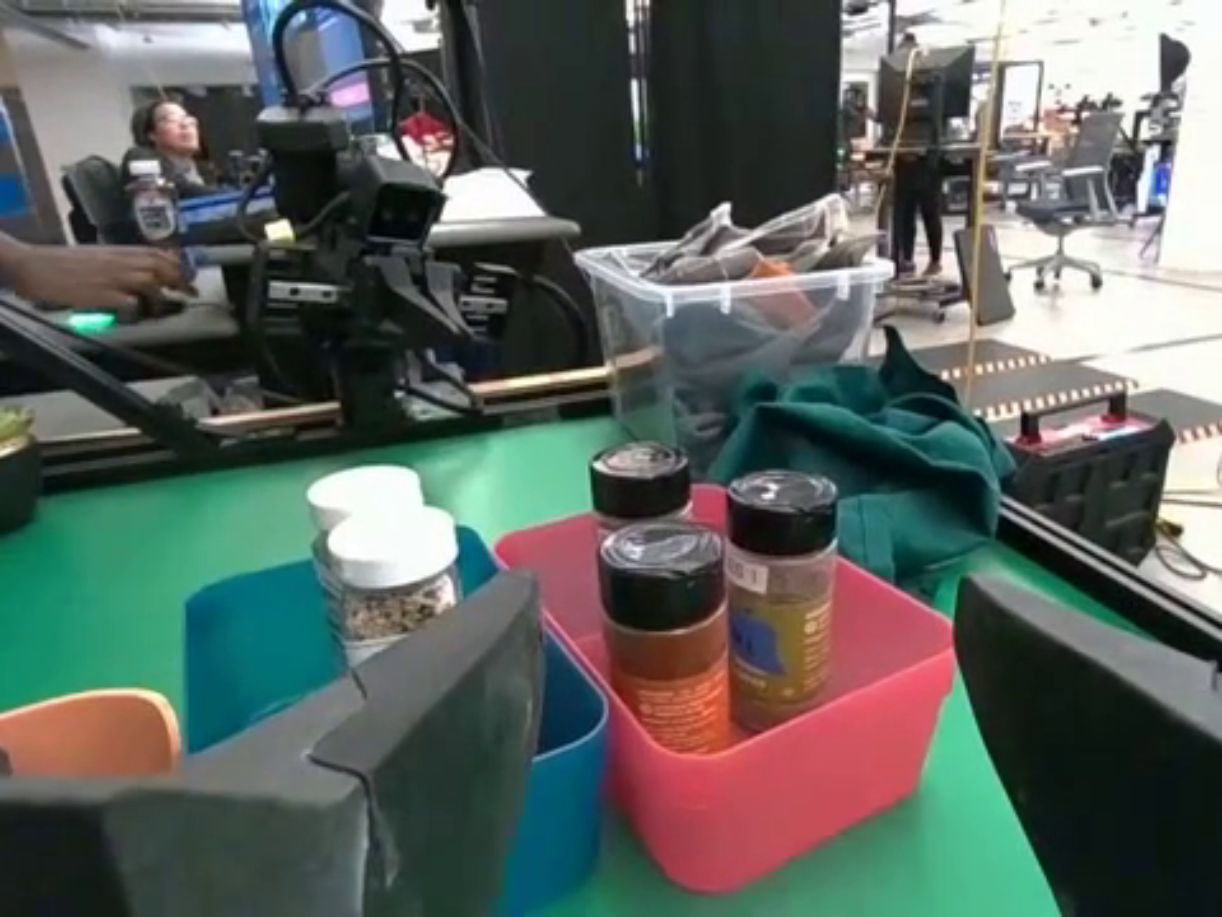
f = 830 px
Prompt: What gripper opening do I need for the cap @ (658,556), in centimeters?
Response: 4.3 cm

